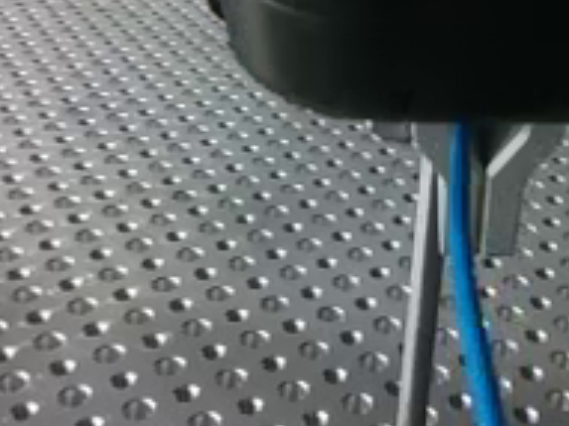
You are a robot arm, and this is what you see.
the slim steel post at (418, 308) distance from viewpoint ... 22 centimetres
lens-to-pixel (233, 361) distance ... 29 centimetres
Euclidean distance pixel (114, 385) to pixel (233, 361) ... 4 centimetres
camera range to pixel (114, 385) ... 29 centimetres
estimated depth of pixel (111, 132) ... 43 centimetres
